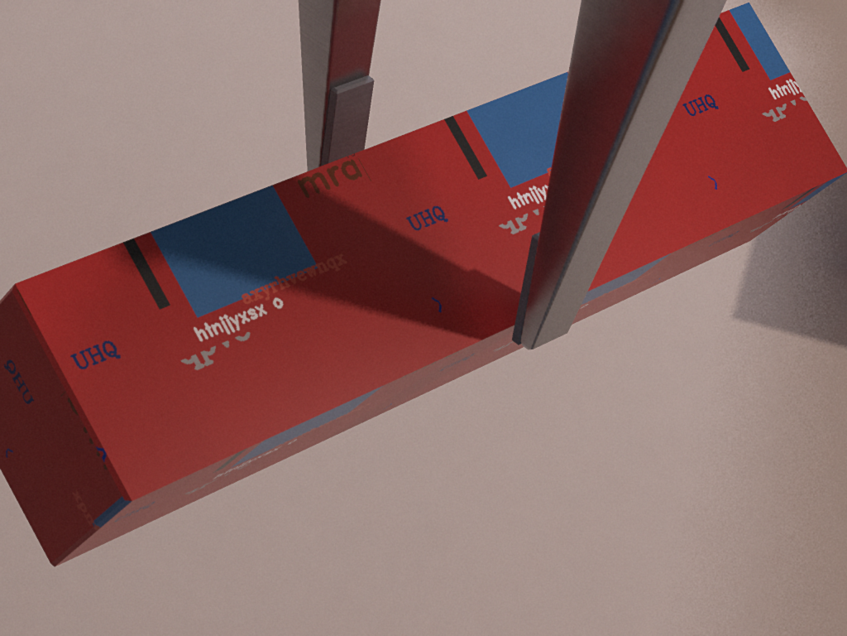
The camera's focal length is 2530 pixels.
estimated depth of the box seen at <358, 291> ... 19 inches
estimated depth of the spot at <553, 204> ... 19 inches
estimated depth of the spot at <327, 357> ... 19 inches
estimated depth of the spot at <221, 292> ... 19 inches
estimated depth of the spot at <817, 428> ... 30 inches
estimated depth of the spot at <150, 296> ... 18 inches
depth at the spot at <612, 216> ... 19 inches
